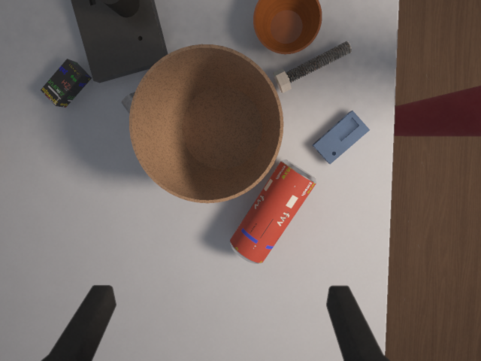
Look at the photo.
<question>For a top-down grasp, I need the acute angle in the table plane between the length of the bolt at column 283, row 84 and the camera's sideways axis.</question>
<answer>roughly 26 degrees</answer>
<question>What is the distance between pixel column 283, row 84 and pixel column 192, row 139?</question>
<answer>roughly 5.6 inches</answer>
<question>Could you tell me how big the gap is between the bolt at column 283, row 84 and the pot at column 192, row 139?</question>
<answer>roughly 0.9 inches</answer>
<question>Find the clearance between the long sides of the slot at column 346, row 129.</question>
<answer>roughly 0.5 inches</answer>
